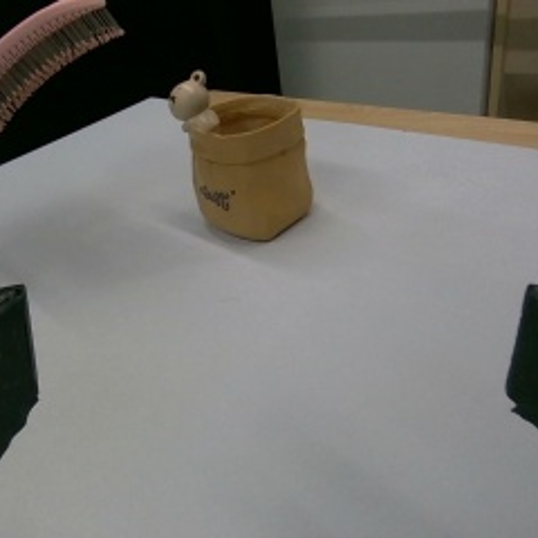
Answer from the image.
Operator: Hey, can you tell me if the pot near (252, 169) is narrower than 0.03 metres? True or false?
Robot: false
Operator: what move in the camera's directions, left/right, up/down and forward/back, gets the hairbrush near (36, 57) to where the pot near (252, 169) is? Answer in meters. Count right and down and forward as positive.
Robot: +0.135, +0.072, -0.007
